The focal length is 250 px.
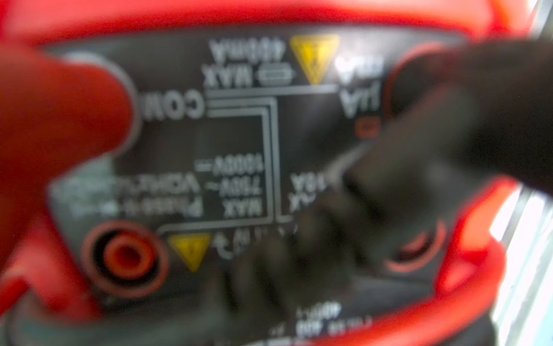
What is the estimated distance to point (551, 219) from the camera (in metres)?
0.192

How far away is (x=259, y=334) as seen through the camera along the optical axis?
0.062 meters

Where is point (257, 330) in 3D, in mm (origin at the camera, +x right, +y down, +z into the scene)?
(-4, 33, 58)

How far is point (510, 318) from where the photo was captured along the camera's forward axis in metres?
0.199

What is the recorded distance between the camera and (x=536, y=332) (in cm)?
19.7

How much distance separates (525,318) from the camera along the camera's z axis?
19.8cm

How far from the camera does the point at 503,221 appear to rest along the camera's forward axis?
7.76 inches

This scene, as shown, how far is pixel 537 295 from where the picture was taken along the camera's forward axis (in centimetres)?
19.6

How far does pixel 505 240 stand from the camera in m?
0.198

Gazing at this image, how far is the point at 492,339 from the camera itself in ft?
0.228

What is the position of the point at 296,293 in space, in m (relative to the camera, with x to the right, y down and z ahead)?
(0.004, 0.023, 0.053)

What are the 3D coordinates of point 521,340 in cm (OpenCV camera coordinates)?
(19.3, 12.3, 19.9)

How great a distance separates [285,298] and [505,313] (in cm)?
24.4
